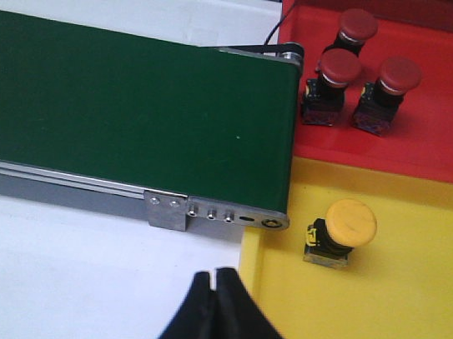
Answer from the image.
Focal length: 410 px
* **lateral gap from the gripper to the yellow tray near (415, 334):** 16.3 centimetres right
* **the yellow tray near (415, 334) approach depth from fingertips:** 18.2 centimetres
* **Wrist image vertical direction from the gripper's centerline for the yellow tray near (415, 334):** down
